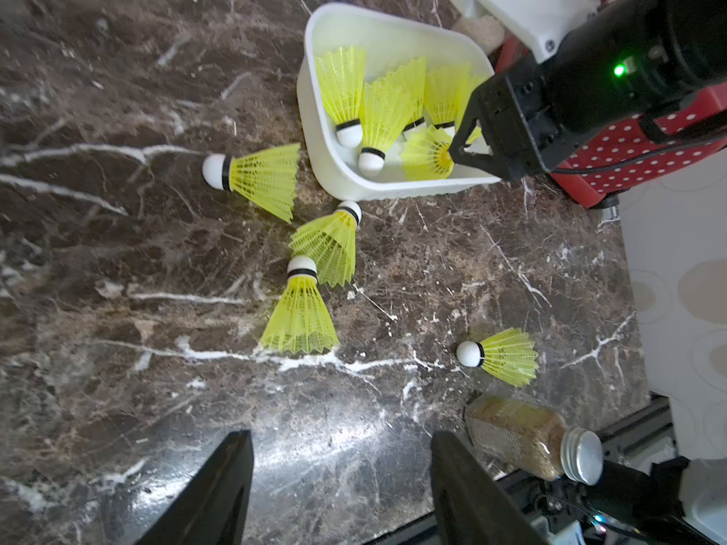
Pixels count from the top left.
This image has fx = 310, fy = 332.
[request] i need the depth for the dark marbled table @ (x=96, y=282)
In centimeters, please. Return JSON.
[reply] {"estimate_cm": 21}
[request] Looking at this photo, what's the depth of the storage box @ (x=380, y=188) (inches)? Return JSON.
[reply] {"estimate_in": 11}
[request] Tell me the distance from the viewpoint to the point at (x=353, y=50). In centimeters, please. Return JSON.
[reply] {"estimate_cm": 29}
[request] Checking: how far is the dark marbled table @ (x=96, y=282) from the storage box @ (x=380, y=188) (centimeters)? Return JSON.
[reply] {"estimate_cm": 23}
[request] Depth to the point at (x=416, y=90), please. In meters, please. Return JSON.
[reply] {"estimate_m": 0.33}
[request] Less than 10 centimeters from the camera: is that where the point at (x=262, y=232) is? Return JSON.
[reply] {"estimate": false}
